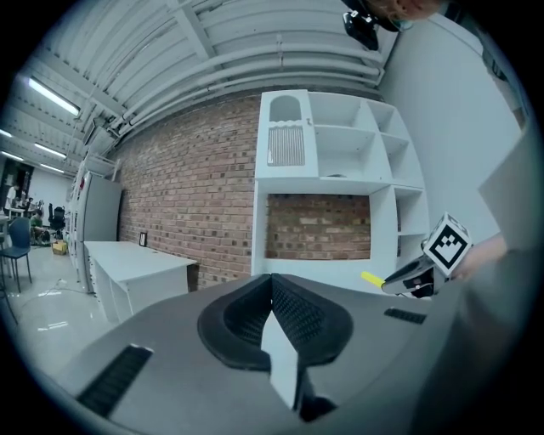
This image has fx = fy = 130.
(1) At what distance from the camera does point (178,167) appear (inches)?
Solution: Roughly 43.2 in.
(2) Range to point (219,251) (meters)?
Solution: Roughly 0.929 m.
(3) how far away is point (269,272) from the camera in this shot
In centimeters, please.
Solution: Roughly 77.9 cm.
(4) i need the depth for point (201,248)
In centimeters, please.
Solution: Roughly 95.5 cm.
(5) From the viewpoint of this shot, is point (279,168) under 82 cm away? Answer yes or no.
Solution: Yes.
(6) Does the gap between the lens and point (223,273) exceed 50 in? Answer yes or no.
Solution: No.
